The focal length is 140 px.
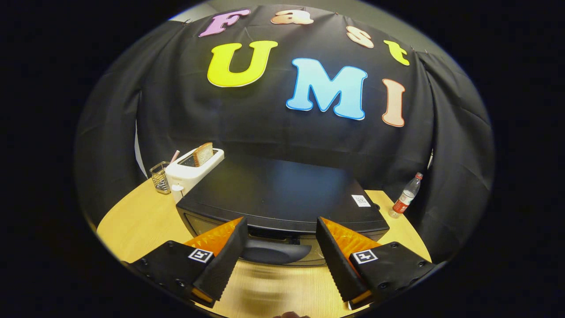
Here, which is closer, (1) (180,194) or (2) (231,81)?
(1) (180,194)

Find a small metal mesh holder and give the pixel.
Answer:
(160, 177)

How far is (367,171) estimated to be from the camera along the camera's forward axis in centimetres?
63.8

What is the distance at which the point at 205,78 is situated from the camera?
0.450 metres

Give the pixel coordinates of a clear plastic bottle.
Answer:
(406, 196)

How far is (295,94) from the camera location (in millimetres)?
511

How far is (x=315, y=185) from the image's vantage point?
0.832ft

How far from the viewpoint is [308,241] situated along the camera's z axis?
0.152 metres

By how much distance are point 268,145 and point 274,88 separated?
0.276 metres

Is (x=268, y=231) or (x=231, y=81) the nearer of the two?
(x=268, y=231)

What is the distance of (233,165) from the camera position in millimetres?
284

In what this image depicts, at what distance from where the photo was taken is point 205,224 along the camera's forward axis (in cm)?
14.8

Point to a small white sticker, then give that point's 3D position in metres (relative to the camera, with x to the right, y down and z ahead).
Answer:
(360, 201), at (0.128, 0.079, 0.212)

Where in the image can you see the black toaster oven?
(282, 198)

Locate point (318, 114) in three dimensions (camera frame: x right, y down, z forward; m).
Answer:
(0.132, -0.219, 0.544)

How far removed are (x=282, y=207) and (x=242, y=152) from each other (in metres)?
0.456

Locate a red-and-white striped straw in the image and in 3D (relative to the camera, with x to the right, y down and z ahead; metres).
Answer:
(175,155), at (-0.396, -0.023, 0.391)

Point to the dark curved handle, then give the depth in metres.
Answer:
(276, 251), 0.121 metres

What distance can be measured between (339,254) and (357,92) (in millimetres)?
668

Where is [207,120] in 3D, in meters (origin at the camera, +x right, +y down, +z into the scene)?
(-0.343, -0.203, 0.522)

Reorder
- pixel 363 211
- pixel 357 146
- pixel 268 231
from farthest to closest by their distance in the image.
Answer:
pixel 357 146 > pixel 363 211 > pixel 268 231

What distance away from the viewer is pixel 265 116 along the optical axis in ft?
1.770

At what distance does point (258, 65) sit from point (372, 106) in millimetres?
545
